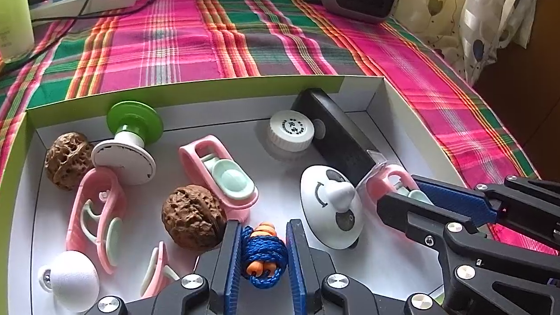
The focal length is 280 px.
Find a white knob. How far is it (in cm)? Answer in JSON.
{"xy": [339, 192], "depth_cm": 12.5}
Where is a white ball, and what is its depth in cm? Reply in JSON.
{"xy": [68, 277], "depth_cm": 8.0}
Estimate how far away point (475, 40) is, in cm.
40.9
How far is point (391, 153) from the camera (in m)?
0.184
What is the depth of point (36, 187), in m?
0.117
